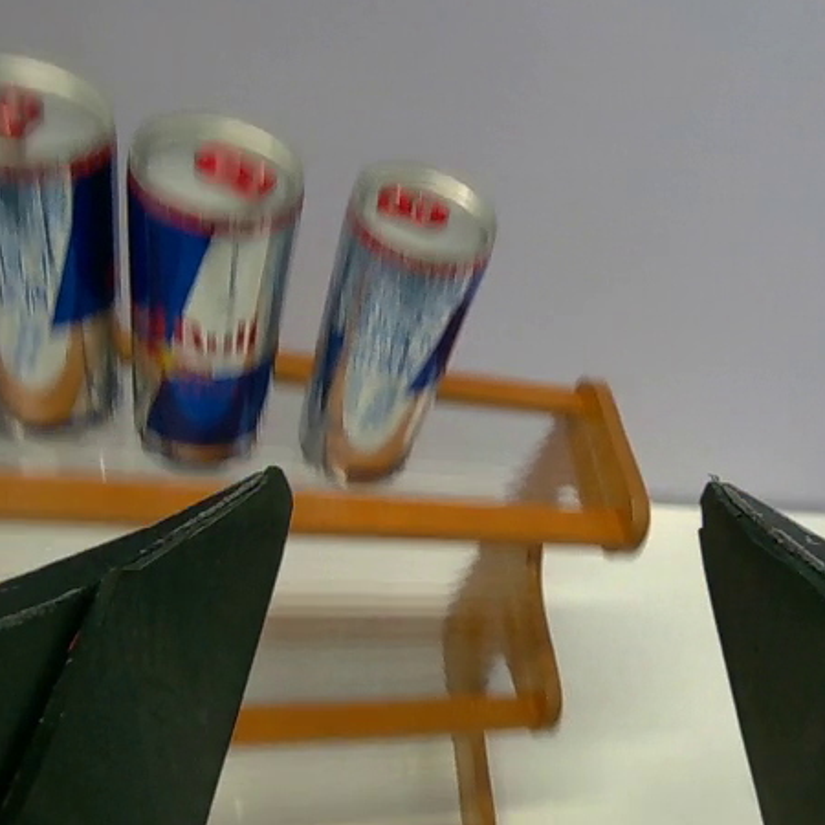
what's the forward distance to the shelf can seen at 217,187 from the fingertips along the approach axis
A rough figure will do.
11cm
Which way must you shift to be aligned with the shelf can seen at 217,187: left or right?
left
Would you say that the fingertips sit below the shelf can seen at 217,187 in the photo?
yes
